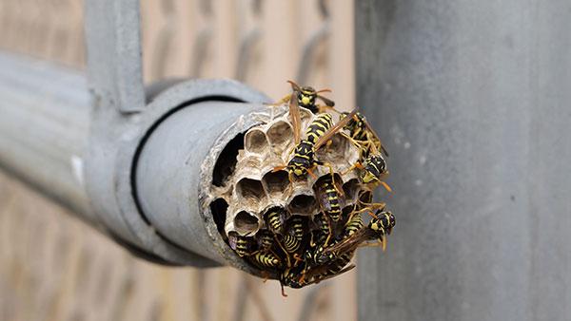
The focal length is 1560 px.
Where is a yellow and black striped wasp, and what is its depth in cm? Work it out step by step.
Location: (310, 141)
Edges: (290, 179), (324, 113)
Size in pixels = sqrt((324 - 290)^2 + (179 - 113)^2) = 74 px
True size ≈ 1.4 cm
Depth = focal length * true size / size in pixels = 1560 * 1.4 / 74 = 29.5 cm
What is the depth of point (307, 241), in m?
0.30
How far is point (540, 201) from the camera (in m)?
0.31
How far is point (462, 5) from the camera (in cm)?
31.1
